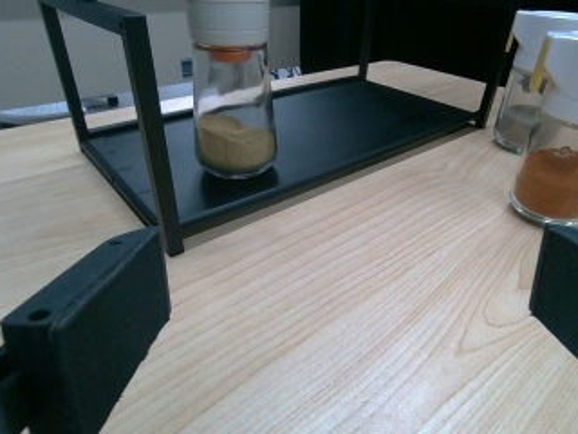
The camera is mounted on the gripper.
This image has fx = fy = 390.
**Question:** Estimate the real-world distance between the spot at column 531, row 67 and the spot at column 401, row 225.
**Answer:** 218 mm.

**Question:** How far from the camera would you say the spot at column 273, row 290 is?
**Answer:** 235 mm.

**Question:** Please give distance of the spot at column 311, row 409 from the spot at column 484, row 194.
**Answer:** 253 mm.

**Question:** The spot at column 203, row 113 closer than 130 mm to the lens?
**Answer:** No.

**Question:** does the spot at column 311, row 409 sit closer to the lens than the spot at column 284, row 292 does
**Answer:** Yes.

**Question:** Camera distance of the spot at column 531, row 67?
**Answer:** 360 mm.

